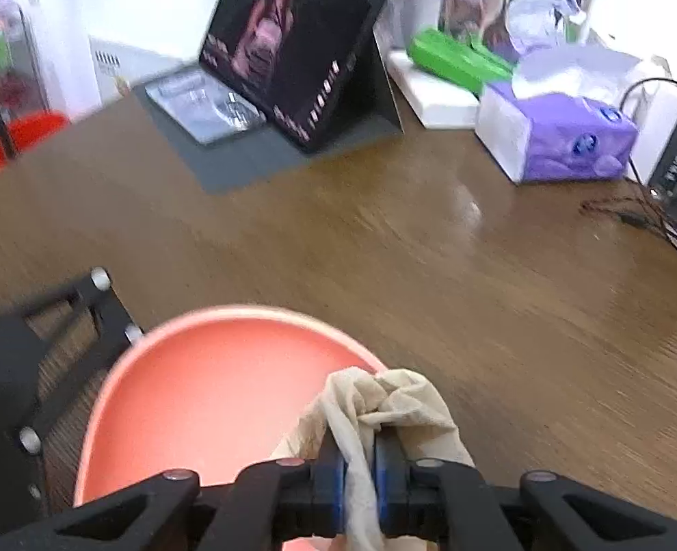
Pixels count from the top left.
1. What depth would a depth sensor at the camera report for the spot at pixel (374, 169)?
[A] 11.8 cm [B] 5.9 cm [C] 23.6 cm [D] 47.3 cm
D
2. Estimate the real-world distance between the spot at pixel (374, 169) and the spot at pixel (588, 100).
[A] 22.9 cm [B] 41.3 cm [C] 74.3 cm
A
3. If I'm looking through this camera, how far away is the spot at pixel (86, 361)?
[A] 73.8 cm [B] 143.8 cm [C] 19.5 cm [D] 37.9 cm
C
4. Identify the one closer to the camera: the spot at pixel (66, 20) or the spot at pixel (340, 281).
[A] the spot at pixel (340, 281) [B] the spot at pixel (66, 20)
A
